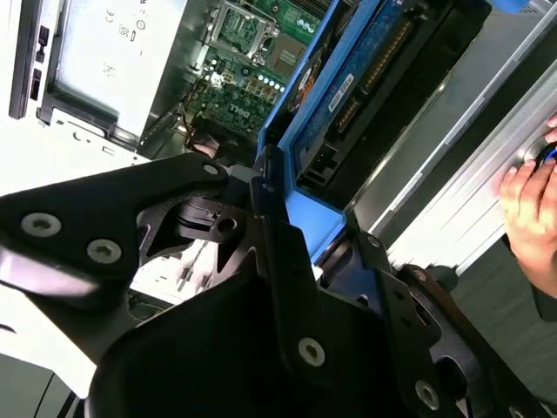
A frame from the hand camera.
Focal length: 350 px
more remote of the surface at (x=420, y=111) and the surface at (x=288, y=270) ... the surface at (x=420, y=111)
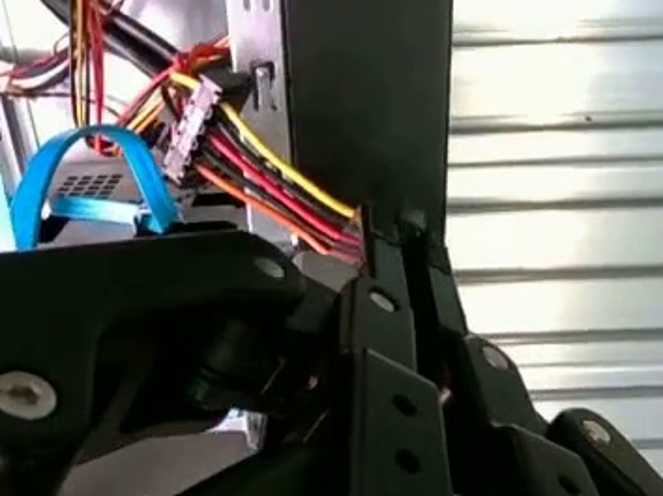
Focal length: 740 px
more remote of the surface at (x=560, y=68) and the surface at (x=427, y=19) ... the surface at (x=560, y=68)
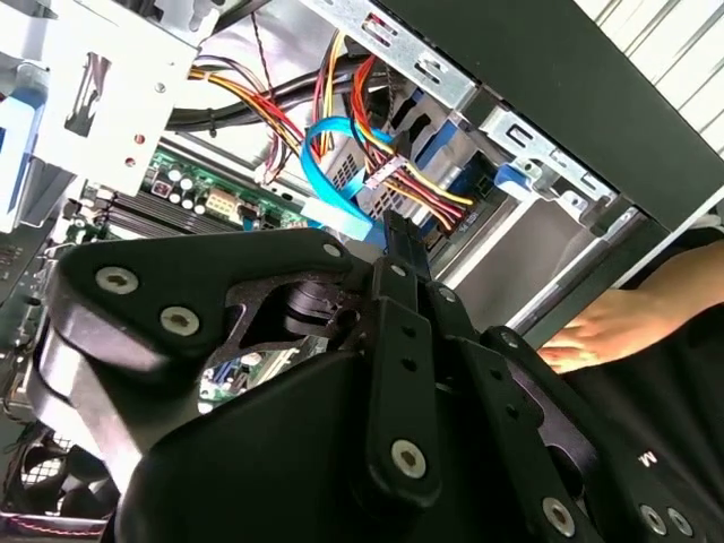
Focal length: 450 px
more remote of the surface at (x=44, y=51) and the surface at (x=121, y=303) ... the surface at (x=44, y=51)
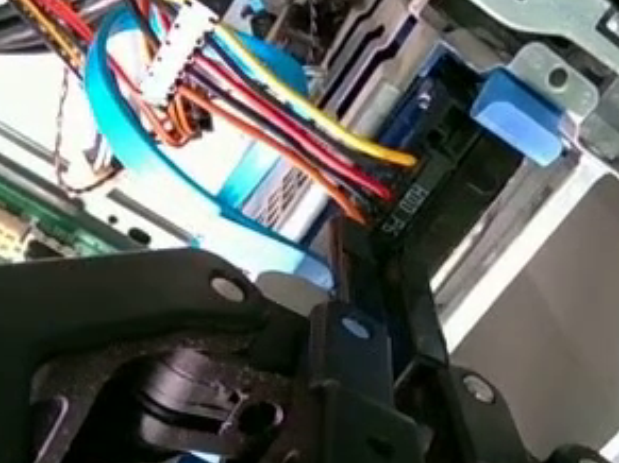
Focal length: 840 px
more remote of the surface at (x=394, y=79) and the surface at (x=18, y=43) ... the surface at (x=18, y=43)
